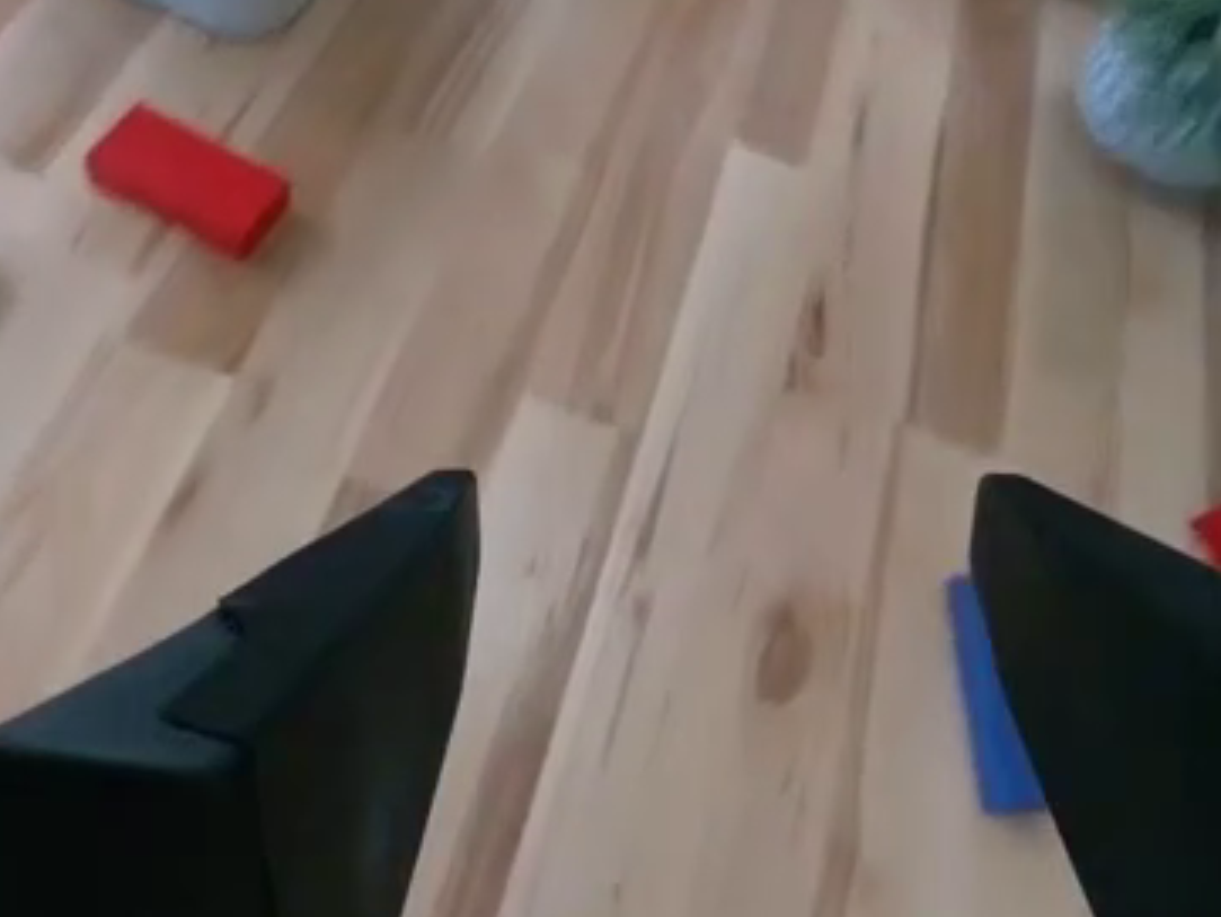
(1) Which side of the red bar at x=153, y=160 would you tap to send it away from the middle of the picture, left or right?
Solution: Right
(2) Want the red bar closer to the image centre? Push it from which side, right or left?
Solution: Left
